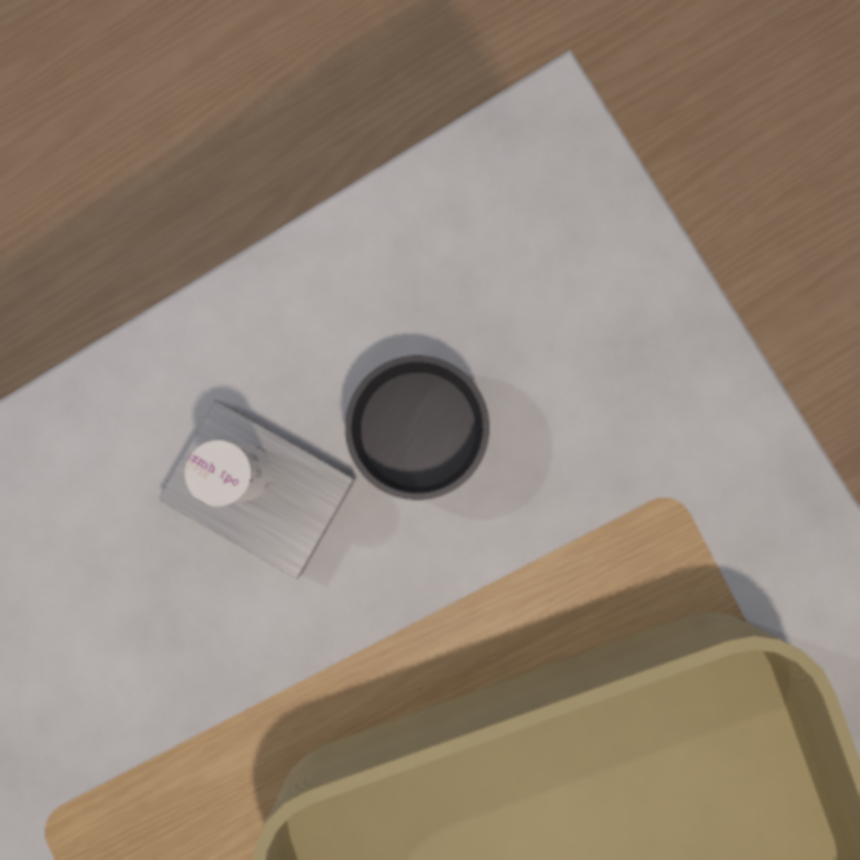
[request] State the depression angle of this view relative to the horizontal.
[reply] 88 deg
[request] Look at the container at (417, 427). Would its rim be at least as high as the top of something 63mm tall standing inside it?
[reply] No
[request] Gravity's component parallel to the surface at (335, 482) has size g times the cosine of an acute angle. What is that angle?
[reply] 90 deg
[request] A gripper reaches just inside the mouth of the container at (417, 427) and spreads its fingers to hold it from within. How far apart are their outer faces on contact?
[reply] 59mm
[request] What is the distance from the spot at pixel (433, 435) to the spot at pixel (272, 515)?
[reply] 85mm
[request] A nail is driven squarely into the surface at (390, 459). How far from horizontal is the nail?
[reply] 90 deg
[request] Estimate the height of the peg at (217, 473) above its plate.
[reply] 58mm
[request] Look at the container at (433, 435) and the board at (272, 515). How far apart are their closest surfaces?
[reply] 7mm
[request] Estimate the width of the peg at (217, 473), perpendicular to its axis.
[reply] 27mm
